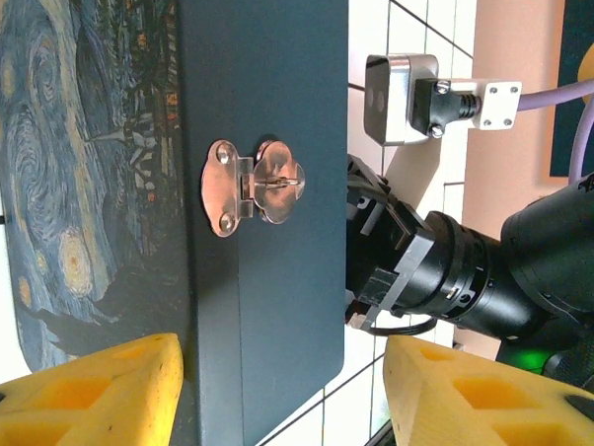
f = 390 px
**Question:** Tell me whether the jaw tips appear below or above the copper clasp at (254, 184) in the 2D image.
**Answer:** Below.

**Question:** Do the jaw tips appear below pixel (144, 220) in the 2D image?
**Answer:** Yes.

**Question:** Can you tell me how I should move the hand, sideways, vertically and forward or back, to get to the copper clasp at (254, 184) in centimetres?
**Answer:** Left by 0.7 centimeters / up by 3.4 centimeters / forward by 2.5 centimeters.

